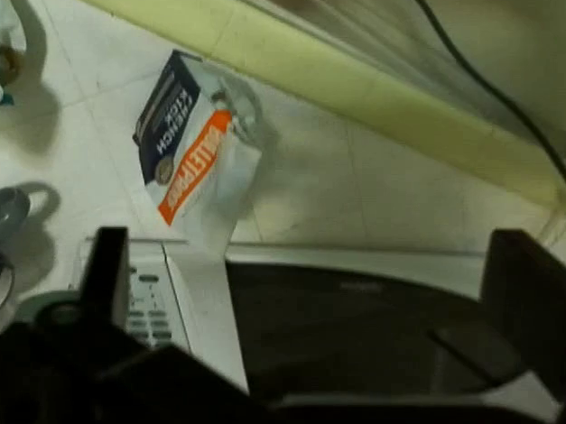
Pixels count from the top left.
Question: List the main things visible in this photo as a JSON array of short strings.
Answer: ["white bag with dark and orange label", "microwave", "keypad", "black cable", "tiled surface", "yellow strip", "black gripper"]

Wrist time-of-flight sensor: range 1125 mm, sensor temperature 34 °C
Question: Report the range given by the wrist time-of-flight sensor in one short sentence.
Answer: The wrist time-of-flight sensor gives a range of 1125 mm.

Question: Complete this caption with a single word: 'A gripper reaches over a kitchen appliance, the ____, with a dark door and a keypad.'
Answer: Microwave

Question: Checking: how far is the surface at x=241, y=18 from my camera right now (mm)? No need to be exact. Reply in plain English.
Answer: 551 millimeters, roughly.

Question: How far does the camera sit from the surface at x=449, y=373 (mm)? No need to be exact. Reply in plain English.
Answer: It's about 609 millimeters away.

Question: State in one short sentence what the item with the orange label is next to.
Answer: The item with the orange label is next to the microwave.

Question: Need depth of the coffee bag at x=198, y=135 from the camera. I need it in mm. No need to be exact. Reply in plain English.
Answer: Its depth is about 465 millimeters.

